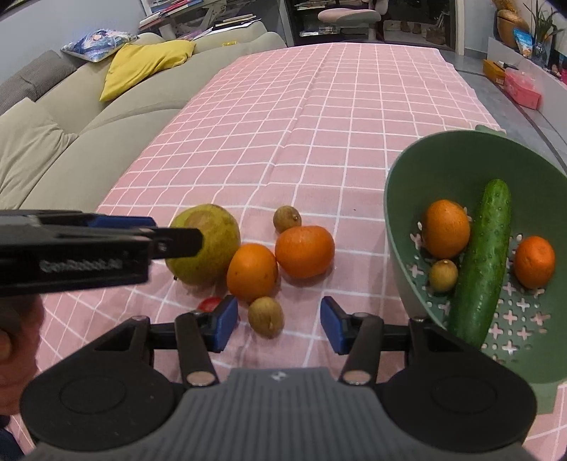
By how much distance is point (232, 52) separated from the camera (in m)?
0.878

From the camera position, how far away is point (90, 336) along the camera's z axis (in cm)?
21.9

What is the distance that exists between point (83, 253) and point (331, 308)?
10.6 centimetres

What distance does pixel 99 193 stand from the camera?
0.414 m

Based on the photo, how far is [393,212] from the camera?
15.3 cm

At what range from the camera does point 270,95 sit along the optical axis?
465 mm

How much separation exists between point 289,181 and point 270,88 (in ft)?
1.043

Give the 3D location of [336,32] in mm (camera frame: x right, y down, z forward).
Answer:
(513, -1870, 1835)

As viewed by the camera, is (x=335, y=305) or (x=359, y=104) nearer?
(x=335, y=305)

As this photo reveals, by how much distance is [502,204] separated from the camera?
15.6 centimetres

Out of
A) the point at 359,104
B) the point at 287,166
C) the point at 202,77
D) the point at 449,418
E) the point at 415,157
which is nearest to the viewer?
the point at 449,418

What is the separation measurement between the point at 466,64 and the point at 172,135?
2430 millimetres

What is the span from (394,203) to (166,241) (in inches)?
5.32

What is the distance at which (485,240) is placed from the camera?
151mm

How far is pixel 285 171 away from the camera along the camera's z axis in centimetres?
30.2

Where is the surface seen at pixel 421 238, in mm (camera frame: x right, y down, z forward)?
(121, 0, 203)

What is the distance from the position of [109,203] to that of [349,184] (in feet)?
1.183

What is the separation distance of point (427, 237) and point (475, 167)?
8.3cm

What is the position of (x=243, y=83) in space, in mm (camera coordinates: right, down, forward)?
(-86, -369, 551)

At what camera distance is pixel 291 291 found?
0.687ft

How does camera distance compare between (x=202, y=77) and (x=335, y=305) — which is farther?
(x=202, y=77)

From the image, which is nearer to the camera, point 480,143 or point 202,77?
point 480,143

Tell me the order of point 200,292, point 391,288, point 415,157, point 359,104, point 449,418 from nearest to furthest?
1. point 449,418
2. point 415,157
3. point 391,288
4. point 200,292
5. point 359,104
